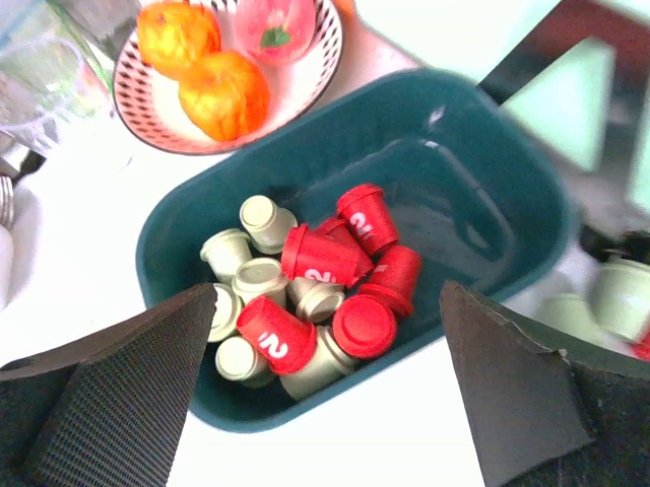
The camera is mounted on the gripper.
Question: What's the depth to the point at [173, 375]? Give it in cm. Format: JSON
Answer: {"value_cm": 11.3}

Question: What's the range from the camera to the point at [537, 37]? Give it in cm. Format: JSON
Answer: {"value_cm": 20.0}

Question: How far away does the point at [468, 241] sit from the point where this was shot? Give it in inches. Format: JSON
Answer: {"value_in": 10.9}

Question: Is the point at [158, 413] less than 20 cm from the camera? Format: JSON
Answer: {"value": true}

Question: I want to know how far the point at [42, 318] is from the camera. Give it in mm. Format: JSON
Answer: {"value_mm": 314}

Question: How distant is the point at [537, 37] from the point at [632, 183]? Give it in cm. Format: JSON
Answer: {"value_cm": 9.7}

